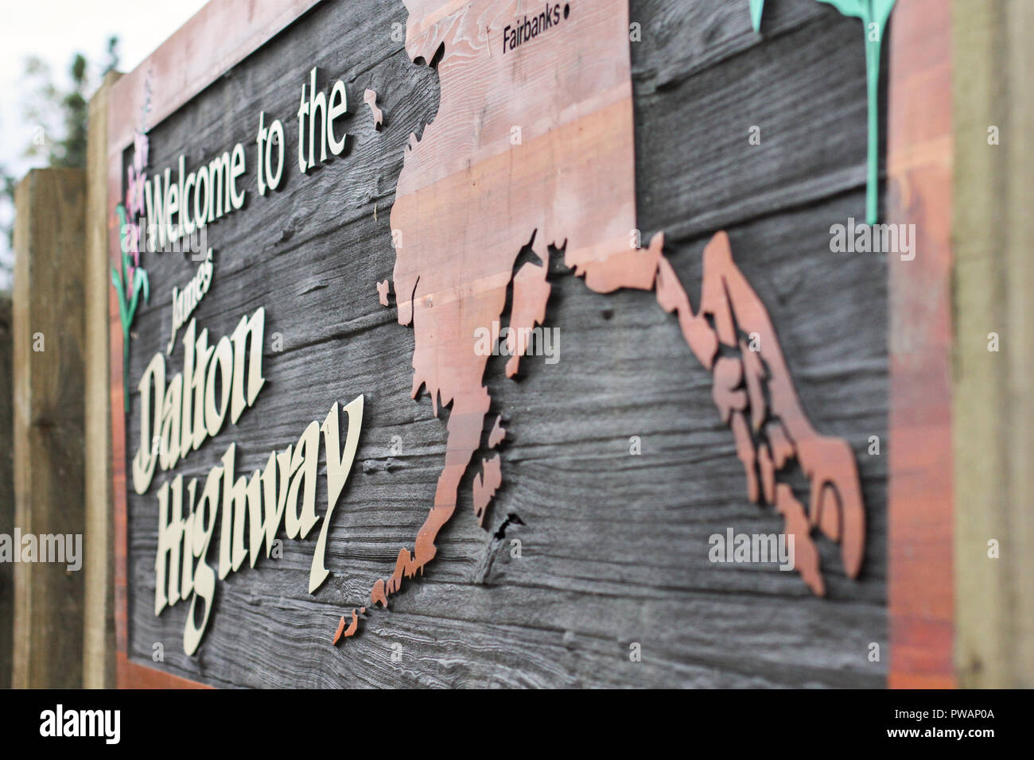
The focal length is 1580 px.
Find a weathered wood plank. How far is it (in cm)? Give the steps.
Pixel: (48, 425)
Endpoints: (48, 168), (48, 686)
Apparent span = 686 − 168 = 518 px
True span ≈ 127.7 cm
Depth = focal length × true span / apparent span = 1580 × 127.7 / 518 = 389.5 cm
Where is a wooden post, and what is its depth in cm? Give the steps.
Pixel: (99, 411)
Endpoints: (99, 688), (107, 75)
Apparent span = √((107 − 99)² + (688 − 75)²) = 613 px
True span ≈ 147.6 cm
Depth = focal length × true span / apparent span = 1580 × 147.6 / 613 = 380.4 cm
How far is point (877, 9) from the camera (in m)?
2.170
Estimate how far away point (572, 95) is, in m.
2.471
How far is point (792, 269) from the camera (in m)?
2.233
